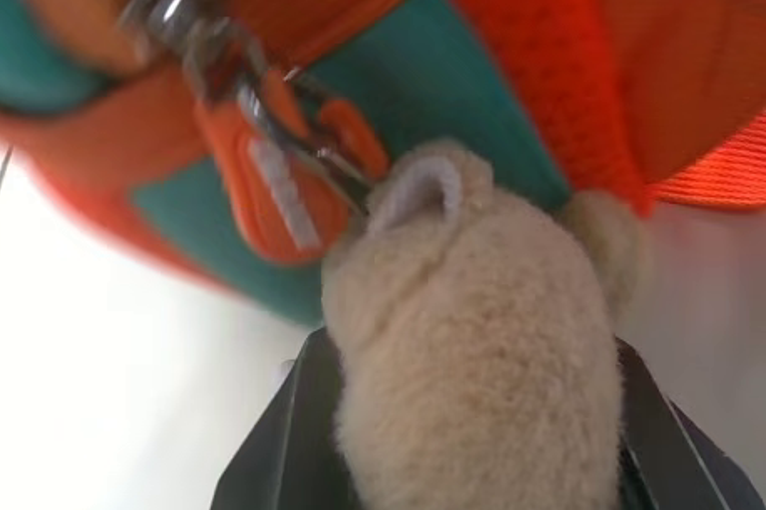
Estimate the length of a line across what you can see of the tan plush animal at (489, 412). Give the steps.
True size ≈ 2.6 cm
Edges: (336, 415), (621, 411)
Size in the image = √((621 - 336)² + (415 - 411)²) = 285 px
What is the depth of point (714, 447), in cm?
6.6
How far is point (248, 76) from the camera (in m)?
0.064
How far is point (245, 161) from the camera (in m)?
0.069
